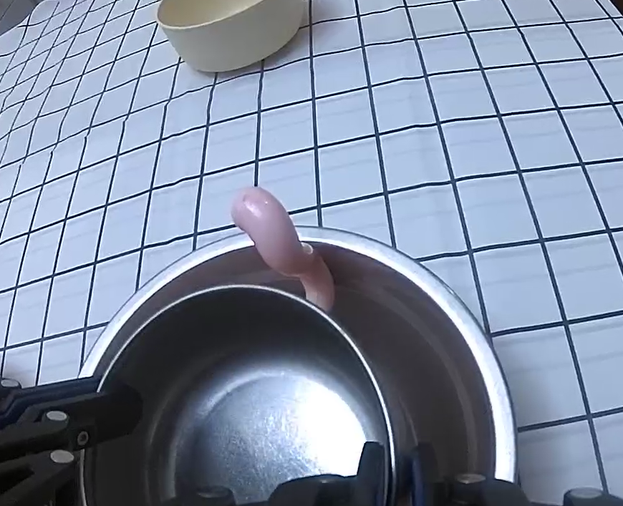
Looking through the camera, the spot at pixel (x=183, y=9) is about 16.0 in away.
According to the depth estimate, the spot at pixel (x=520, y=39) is 13.5 in from the camera.
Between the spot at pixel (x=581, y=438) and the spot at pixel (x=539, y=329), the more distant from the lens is the spot at pixel (x=539, y=329).
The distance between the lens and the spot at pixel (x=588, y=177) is 10.6 in.
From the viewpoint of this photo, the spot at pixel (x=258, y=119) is 14.2 in away.
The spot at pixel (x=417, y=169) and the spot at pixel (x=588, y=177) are 3.9 in apart.
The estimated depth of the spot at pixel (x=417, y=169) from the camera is 11.9 in.
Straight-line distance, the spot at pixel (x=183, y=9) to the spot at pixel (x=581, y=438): 16.5 in.
